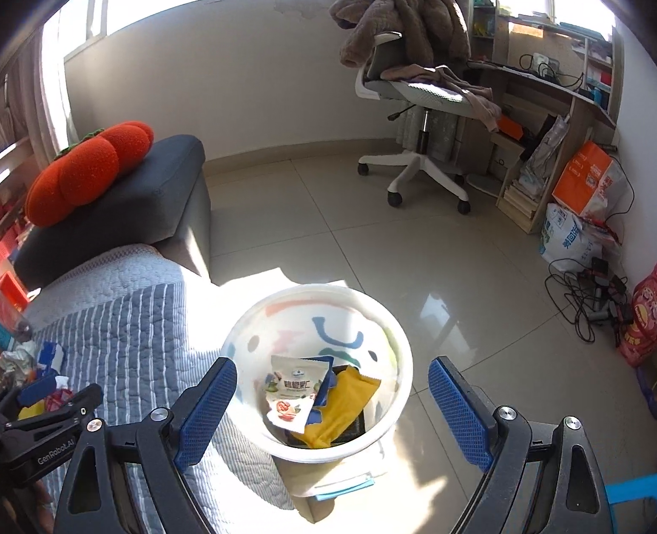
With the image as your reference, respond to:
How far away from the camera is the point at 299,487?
0.259 metres

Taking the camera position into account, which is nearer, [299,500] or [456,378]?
[456,378]

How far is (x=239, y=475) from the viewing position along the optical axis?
0.569 ft

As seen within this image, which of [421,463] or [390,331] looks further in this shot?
[421,463]

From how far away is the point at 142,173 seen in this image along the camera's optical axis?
0.421m

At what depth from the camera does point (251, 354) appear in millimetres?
270

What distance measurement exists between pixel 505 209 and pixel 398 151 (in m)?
0.732

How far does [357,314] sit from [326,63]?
1353 mm

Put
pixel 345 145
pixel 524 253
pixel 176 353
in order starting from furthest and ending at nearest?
pixel 345 145
pixel 524 253
pixel 176 353

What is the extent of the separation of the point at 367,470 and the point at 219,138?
1.451 m

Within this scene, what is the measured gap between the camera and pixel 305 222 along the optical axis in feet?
2.961

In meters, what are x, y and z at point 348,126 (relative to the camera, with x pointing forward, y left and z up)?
(1.342, -0.109, 0.800)

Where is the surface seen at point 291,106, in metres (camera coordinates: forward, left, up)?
(1.182, 0.195, 0.847)

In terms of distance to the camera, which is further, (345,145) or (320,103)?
(345,145)

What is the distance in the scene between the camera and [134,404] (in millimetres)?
205

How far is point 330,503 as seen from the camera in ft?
1.038

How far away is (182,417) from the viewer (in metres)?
0.064

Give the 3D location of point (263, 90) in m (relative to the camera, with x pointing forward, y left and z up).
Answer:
(1.081, 0.326, 0.896)

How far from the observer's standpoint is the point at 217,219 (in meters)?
0.939

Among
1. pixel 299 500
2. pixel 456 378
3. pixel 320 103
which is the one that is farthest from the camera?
pixel 320 103

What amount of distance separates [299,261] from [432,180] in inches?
33.68

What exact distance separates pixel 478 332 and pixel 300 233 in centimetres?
61.7

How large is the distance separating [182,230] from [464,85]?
99.9cm
